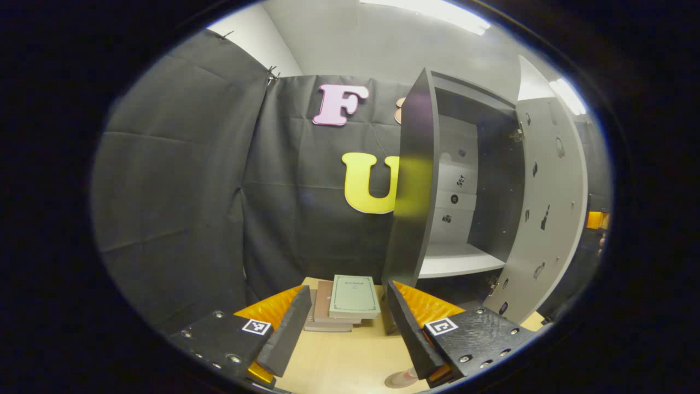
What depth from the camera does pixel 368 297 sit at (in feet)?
1.891

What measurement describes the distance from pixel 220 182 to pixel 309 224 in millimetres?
503

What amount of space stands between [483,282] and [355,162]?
855 mm

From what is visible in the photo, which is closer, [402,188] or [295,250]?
[402,188]

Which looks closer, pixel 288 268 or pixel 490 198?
pixel 490 198

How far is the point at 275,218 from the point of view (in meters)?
0.847

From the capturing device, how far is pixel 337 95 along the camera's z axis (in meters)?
0.857

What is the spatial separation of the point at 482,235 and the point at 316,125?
3.298ft

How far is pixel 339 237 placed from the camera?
0.865 m

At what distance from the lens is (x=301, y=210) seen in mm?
860

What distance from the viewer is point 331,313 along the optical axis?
0.483 meters

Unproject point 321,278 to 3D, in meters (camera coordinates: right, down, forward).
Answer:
(-0.159, 0.508, 0.901)

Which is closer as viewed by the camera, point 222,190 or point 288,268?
point 222,190

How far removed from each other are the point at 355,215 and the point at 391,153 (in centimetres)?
41.1

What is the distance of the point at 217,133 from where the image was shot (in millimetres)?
585

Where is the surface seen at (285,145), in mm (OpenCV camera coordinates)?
(-334, -327, 840)

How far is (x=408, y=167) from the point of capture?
21.93 inches

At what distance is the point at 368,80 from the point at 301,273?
1.399m

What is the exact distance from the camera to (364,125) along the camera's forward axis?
0.861 m

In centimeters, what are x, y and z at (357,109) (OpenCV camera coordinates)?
(5.0, -57.6, 85.8)

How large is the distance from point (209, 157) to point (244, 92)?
19.20 inches
